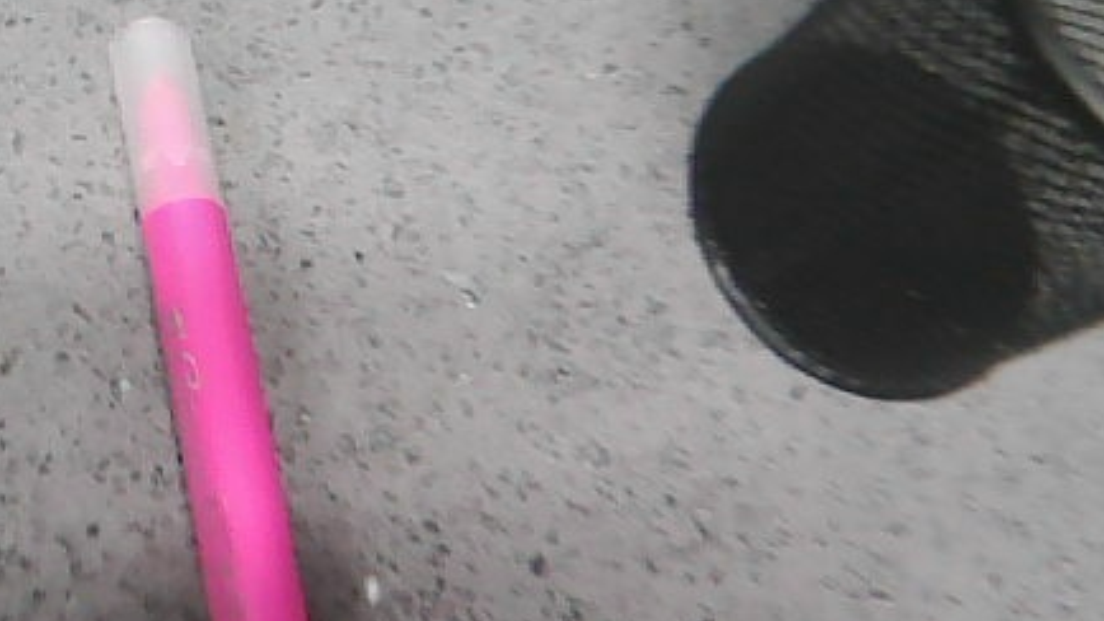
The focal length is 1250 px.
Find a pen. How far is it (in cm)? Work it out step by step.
Pixel: (214, 372)
Edges: (173, 410), (263, 393)
Span in pixels = sqrt((263 - 173)**2 + (410 - 393)**2) = 92 px
Real span ~ 1.5 cm
Distance from the camera = focal length * real span / span in pixels = 1250 * 1.5 / 92 = 20.4 cm
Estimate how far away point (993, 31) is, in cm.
17.9
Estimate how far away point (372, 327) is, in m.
0.235
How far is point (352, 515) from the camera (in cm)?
22.4
